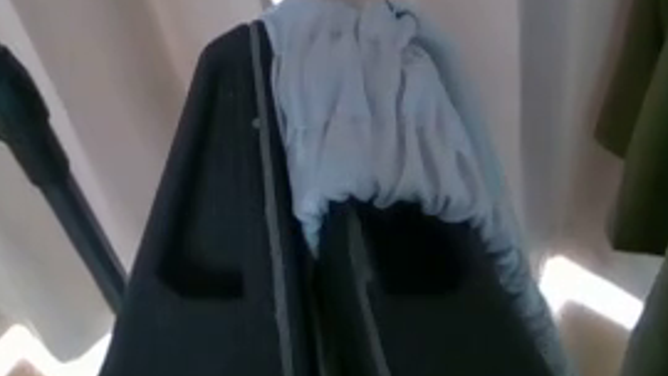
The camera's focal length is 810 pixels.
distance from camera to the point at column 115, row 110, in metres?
Its depth is about 0.802 m.
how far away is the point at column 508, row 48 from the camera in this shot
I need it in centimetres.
78.0 cm.
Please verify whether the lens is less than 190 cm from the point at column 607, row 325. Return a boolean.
True
